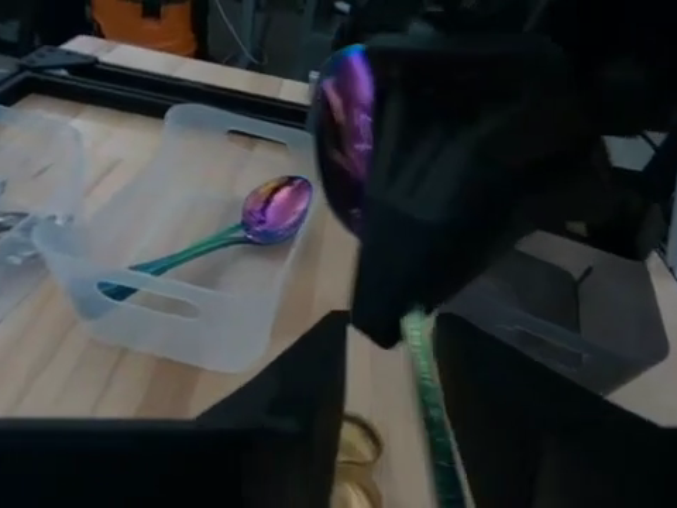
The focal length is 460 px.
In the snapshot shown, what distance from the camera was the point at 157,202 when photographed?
410mm

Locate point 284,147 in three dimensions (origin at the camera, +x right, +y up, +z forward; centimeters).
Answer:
(-6.2, 12.2, 53.0)

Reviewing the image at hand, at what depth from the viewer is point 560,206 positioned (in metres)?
0.13

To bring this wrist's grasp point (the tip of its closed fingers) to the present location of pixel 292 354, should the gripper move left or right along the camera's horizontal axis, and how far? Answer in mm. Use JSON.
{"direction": "left", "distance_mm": 23}

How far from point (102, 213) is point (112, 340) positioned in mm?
133

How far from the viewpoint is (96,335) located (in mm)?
298

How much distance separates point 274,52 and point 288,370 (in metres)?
3.21

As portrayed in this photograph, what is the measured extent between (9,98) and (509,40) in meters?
0.55

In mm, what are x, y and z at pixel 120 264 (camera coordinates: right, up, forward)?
(-164, -8, 350)

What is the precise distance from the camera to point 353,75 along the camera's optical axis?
130 mm

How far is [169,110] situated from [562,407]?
48.9cm

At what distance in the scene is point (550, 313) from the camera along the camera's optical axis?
0.40m

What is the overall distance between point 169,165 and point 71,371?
0.784 ft

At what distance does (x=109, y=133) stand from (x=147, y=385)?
1.023 feet

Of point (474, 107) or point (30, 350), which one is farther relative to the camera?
point (30, 350)

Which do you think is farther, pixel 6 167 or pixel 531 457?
pixel 6 167

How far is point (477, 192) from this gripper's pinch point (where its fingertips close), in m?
0.04

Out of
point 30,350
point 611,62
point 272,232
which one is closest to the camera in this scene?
point 611,62

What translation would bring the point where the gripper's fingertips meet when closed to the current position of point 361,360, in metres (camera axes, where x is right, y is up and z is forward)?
(0.002, -0.056, 0.217)

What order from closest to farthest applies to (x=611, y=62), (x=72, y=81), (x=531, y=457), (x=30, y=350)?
(x=531, y=457), (x=611, y=62), (x=30, y=350), (x=72, y=81)

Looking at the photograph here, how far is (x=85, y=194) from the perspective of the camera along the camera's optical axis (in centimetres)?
40.7

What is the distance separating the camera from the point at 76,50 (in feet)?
1.92

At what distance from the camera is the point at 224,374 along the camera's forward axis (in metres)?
0.30

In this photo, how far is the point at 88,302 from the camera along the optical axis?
274mm

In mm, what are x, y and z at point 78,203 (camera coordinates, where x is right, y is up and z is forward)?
(-220, 42, 394)

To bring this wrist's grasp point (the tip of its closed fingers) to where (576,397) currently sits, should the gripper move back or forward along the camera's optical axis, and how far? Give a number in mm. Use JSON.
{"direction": "back", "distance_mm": 45}

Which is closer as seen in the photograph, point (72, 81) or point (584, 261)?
point (584, 261)
